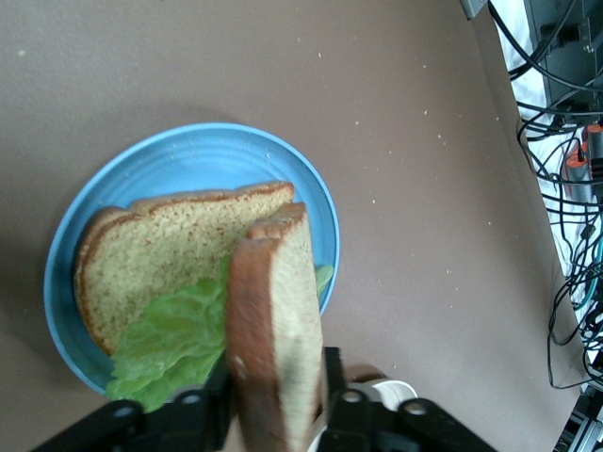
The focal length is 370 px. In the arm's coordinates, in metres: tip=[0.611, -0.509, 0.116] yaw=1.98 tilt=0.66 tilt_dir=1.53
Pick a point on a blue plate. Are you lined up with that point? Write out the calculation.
Blue plate: at (198, 155)
Spot straight below the gripper: (281, 367)
Gap right in the image: about 0.013 m (measured in the arm's xy plane; from this camera angle, the point appears left of the landing spot)
Gap up in the image: about 0.080 m
Image right, in the arm's axes = (cos(yaw), sin(yaw)) = (cos(1.98), sin(1.98)) = (-0.398, 0.917)
Image up, in the arm's axes = (-sin(yaw), cos(yaw)) = (-0.917, -0.398)
Move = gap right * image right + gap up * image up = 0.013 * (-0.398, 0.917) + 0.080 * (-0.917, -0.398) = (-0.079, -0.020) m
New position = tip + move = (0.611, -0.509) + (-0.079, -0.020) = (0.532, -0.529) m
Distance to move = sqrt((-0.079)^2 + (-0.020)^2) = 0.081 m
Lined up (within 0.02 m)? 0.081 >= 0.02, so no
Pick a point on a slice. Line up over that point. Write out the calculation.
Slice: at (147, 250)
Spot straight below the gripper: (281, 367)
Gap right in the image: about -0.029 m
Gap up in the image: about 0.031 m
Image right, in the arm's axes = (cos(yaw), sin(yaw)) = (cos(1.98), sin(1.98)) = (-0.398, 0.917)
Image up, in the arm's axes = (-sin(yaw), cos(yaw)) = (-0.917, -0.398)
Move = gap right * image right + gap up * image up = -0.029 * (-0.398, 0.917) + 0.031 * (-0.917, -0.398) = (-0.017, -0.039) m
New position = tip + move = (0.611, -0.509) + (-0.017, -0.039) = (0.594, -0.548) m
Distance to move = sqrt((-0.017)^2 + (-0.039)^2) = 0.043 m
Lined up before the move (within 0.02 m)? 0.043 >= 0.02, so no
